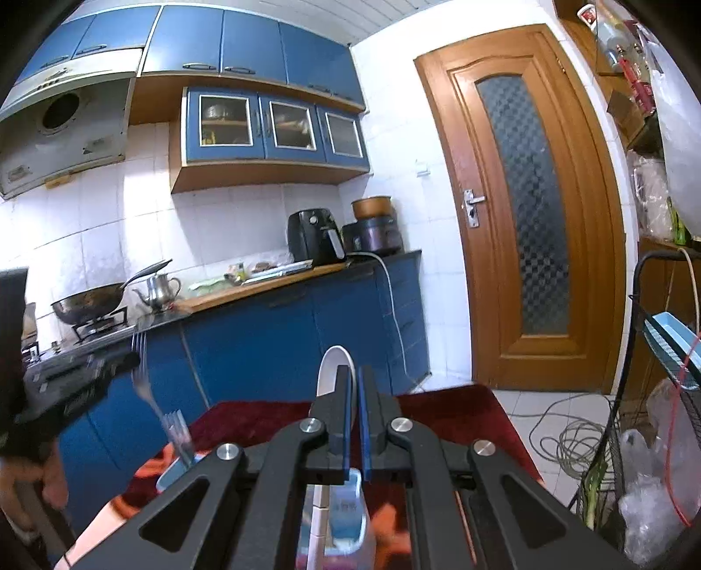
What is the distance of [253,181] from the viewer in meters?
1.238

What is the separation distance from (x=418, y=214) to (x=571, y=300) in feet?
3.069

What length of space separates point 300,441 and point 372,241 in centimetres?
135.5

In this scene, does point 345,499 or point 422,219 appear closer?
point 345,499

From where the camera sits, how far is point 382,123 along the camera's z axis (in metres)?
1.355

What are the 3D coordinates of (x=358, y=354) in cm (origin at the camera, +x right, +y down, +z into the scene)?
(3.2, 21.5, 115.6)

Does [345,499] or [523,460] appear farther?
[523,460]

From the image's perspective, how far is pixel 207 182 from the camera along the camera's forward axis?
102.7 cm

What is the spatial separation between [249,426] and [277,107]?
4.377ft

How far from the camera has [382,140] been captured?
4.597 feet

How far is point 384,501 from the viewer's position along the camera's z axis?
24.0 cm

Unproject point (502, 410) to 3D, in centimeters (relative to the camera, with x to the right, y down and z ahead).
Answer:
(23.2, 16.3, 34.2)

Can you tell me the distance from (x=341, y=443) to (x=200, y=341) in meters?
0.745

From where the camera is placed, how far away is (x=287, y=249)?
4.803 feet

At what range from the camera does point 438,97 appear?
1.008m

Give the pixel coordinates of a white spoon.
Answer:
[334, 373]

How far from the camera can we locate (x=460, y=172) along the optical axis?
1.093 m

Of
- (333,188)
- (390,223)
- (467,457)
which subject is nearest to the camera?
(467,457)
